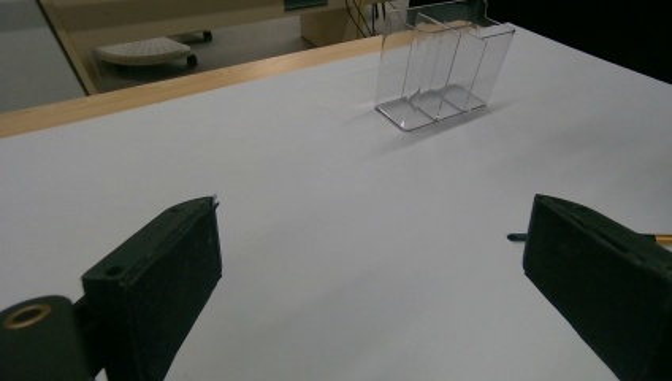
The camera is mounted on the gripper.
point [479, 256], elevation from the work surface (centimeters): 0.0
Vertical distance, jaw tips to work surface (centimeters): 11.7
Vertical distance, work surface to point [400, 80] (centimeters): 4.9
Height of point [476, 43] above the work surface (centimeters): 8.2
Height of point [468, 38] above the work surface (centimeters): 8.9
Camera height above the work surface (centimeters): 19.9
